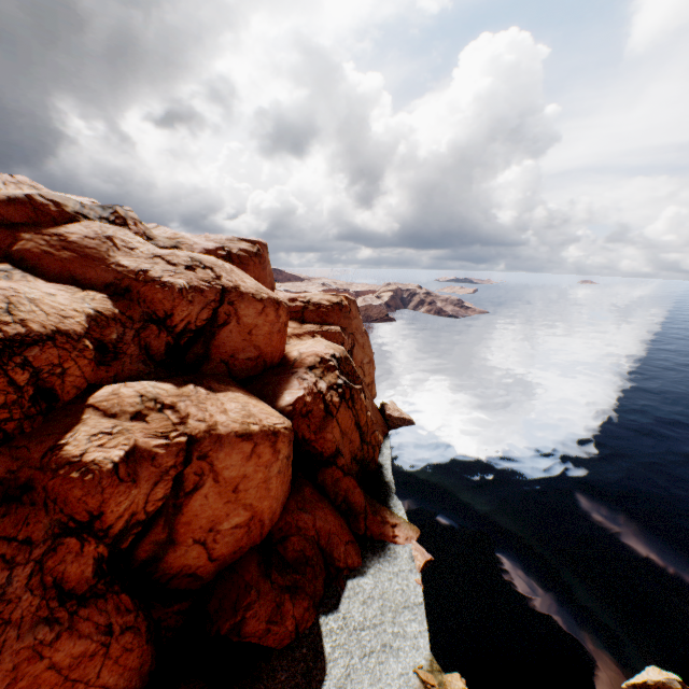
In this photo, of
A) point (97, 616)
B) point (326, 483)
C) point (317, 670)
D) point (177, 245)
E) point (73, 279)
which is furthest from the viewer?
point (177, 245)

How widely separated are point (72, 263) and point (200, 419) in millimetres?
16893

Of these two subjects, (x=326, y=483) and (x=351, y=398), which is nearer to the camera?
(x=326, y=483)

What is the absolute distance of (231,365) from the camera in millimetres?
35094

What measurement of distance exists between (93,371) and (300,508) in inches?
735

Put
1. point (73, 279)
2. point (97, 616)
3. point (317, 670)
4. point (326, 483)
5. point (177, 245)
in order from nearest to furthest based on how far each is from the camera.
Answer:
point (97, 616), point (317, 670), point (73, 279), point (326, 483), point (177, 245)

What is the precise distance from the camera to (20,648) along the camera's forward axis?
15367mm

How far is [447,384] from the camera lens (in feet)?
238

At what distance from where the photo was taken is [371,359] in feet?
208

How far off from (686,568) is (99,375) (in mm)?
51502

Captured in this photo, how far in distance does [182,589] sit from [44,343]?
1835cm

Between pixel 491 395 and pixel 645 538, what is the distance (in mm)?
34699

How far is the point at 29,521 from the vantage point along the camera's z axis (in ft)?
56.6

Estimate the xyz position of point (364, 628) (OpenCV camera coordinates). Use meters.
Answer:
(1.42, 20.17, 24.50)

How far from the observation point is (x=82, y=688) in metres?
16.9

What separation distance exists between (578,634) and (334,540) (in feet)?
62.7

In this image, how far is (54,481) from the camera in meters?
17.9

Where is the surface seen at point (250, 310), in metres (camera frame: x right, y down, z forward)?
(-9.72, -3.50, 35.53)

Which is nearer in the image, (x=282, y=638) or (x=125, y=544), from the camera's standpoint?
(x=125, y=544)

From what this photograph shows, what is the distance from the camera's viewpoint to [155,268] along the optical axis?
30188mm

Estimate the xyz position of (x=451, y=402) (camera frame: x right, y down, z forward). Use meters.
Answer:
(20.02, 10.76, 64.38)

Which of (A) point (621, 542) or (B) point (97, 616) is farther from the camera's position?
(A) point (621, 542)

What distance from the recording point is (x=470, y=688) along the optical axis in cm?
2225
